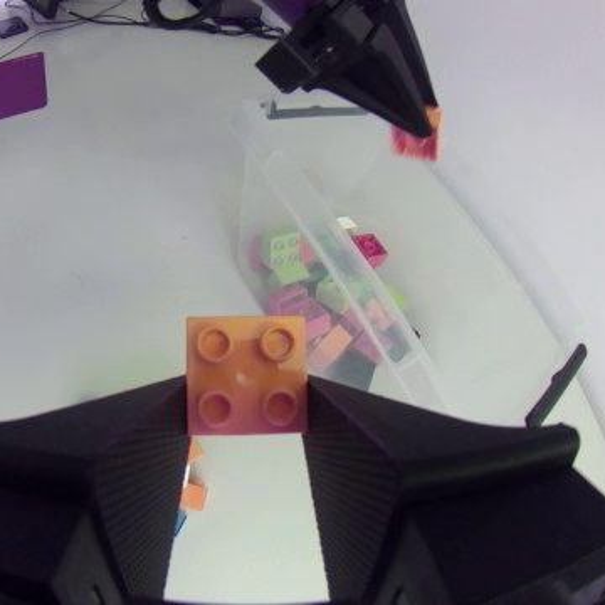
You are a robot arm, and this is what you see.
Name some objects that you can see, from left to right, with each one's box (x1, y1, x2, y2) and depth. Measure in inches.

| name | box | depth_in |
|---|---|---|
| clear plastic bin | [234, 101, 568, 425] | 14.8 |
| light green toy brick | [260, 227, 301, 269] | 11.1 |
| light green toy brick | [267, 260, 309, 291] | 11.1 |
| pink toy brick | [267, 284, 309, 316] | 11.7 |
| pink toy brick | [302, 297, 333, 341] | 10.4 |
| pink toy brick | [309, 326, 353, 371] | 9.6 |
| light green toy brick | [316, 277, 348, 314] | 9.3 |
| pink toy brick | [351, 234, 388, 267] | 15.0 |
| pink toy brick | [365, 299, 392, 331] | 7.1 |

